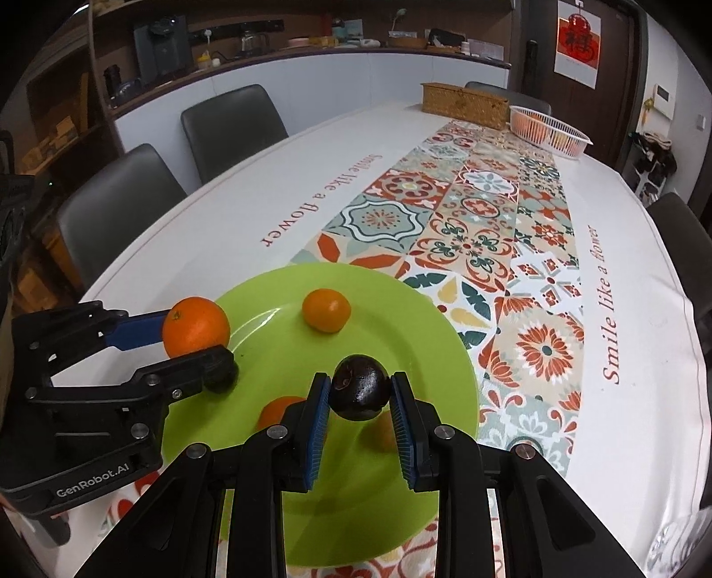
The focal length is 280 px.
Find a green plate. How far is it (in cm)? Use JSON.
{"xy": [285, 369], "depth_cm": 18.8}
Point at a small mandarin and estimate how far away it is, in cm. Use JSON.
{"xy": [325, 310], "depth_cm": 18.8}
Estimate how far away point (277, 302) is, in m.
0.214
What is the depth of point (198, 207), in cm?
36.1
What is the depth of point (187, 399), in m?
0.162
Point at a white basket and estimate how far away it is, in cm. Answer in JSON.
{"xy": [549, 126], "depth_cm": 45.2}
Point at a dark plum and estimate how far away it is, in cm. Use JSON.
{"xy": [360, 387], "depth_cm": 10.7}
